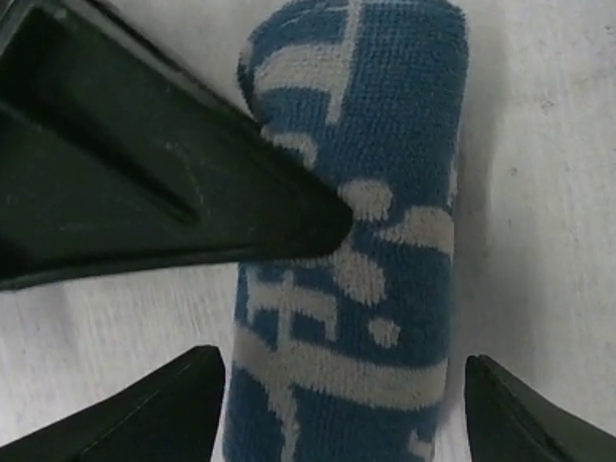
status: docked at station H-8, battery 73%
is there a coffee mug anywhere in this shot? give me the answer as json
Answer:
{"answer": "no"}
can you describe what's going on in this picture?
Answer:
a blue fabric item with a white pattern, which looks like a rolled or folded towel, is lying on a pale surface. a dark tapered piece reaches over it from the left, and two dark rounded tips show at the bottom edge, probably parts of the gripper.
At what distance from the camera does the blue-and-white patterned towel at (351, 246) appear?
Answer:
141 millimeters.
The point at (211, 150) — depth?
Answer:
141 millimeters.
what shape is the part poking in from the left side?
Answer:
it's a wedge that tapers to a rounded tip.
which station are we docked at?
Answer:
we're docked at station H-8.
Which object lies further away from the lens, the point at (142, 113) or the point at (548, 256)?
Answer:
The point at (548, 256).
